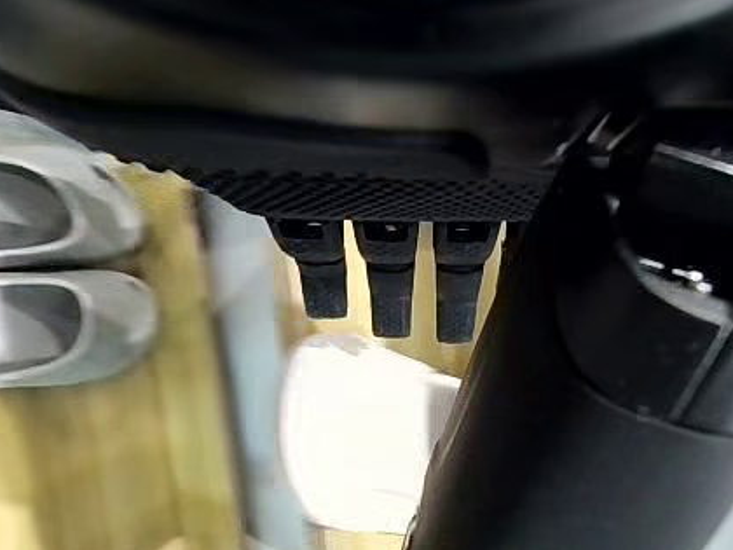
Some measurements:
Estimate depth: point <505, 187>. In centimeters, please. about 7.8cm
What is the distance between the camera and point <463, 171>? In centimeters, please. about 6.2cm
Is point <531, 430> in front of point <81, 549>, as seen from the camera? yes
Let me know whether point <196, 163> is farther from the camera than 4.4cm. yes
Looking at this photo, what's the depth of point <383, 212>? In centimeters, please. about 9.4cm
